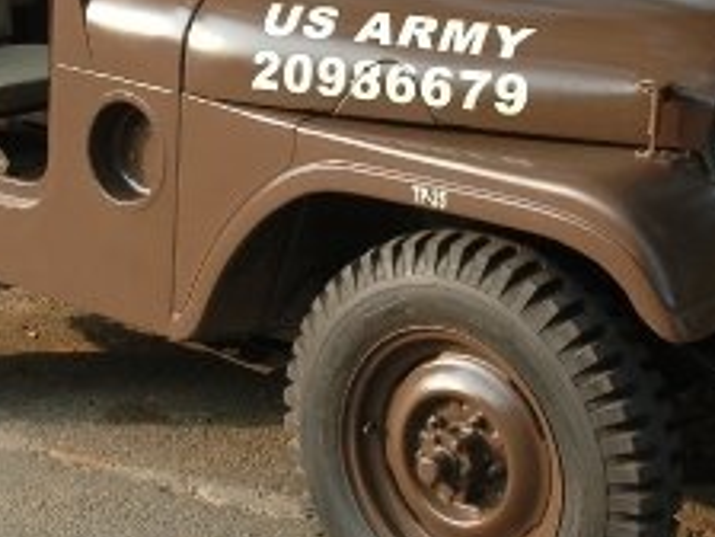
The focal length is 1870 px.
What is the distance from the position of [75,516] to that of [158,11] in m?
1.17

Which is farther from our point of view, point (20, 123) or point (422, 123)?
point (20, 123)

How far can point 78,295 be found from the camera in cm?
403

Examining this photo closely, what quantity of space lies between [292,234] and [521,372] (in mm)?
692

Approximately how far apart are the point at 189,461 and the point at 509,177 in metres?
1.58

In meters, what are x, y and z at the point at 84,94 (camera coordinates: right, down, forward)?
(-0.57, -0.36, 3.91)

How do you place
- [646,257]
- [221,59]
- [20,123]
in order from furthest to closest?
[20,123] → [221,59] → [646,257]

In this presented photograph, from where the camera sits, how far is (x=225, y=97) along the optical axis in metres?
3.66

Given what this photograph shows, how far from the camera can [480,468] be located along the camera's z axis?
3.45 m

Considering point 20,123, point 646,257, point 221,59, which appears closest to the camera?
point 646,257

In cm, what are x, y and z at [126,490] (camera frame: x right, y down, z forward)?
(-53, 51, 435)

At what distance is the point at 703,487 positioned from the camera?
11.4 feet

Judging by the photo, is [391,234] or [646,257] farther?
[391,234]

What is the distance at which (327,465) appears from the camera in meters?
3.60

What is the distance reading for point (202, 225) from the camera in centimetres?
373

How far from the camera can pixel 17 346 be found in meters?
5.35

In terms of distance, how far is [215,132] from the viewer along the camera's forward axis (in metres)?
3.68

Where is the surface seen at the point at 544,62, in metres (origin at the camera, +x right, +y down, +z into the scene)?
(0.33, -0.36, 3.30)

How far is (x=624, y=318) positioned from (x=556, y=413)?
0.69 ft

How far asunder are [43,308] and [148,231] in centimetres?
193

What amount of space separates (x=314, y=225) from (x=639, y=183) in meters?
0.88

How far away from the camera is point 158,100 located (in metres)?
3.78

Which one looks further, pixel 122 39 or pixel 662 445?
pixel 122 39
